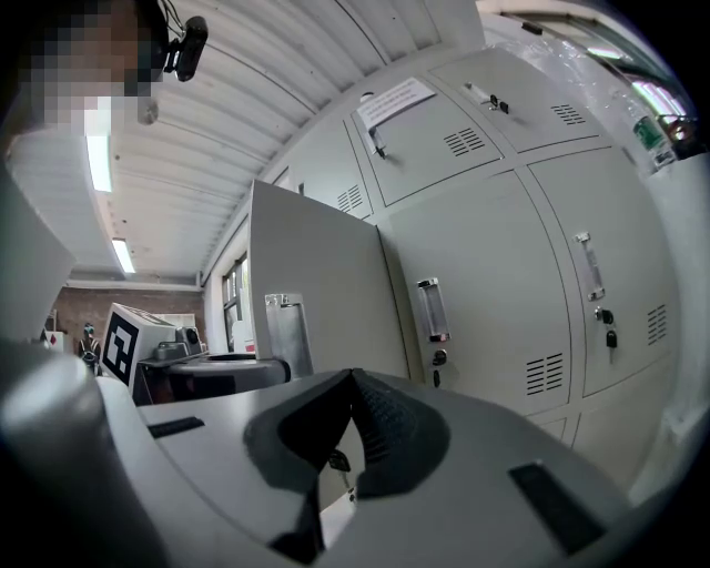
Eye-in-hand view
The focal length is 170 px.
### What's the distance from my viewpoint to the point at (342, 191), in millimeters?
Around 411 mm

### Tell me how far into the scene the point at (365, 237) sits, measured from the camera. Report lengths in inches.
Around 12.1 in

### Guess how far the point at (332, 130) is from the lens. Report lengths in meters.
Around 0.457 m

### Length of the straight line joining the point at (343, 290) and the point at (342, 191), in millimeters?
Around 312 mm

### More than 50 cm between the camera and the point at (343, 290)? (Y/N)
N

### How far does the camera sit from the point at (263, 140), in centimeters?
Around 118.4 cm

